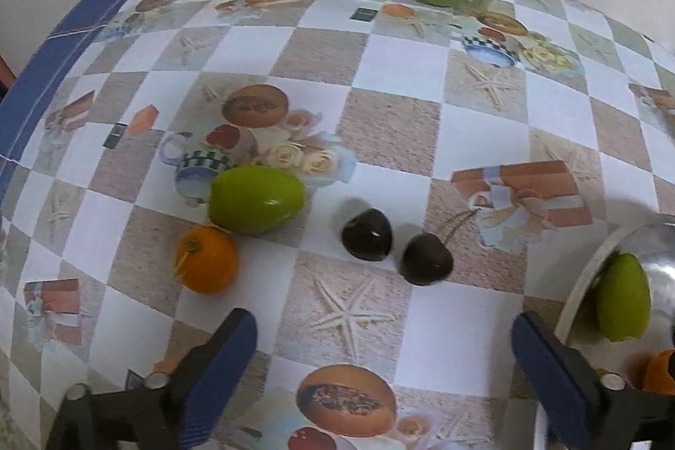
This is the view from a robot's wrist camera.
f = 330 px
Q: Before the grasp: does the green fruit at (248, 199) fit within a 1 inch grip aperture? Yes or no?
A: no
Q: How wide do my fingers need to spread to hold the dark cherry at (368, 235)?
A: It's about 1.0 inches across.
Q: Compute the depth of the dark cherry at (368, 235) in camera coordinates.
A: I'd say 6.5 inches.
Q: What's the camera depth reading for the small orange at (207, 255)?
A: Around 5.8 inches.
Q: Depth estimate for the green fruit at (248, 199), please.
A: 6.2 inches.
